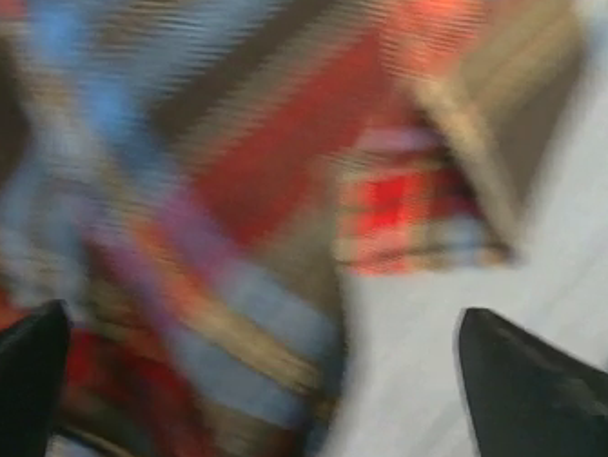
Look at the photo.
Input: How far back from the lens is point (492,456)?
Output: 13 centimeters.
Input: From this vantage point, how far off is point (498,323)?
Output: 13 centimeters.
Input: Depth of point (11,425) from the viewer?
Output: 11 centimeters.
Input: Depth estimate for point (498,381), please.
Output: 13 centimeters.
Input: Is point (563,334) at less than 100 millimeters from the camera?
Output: No.
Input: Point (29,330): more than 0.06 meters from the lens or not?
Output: Yes.
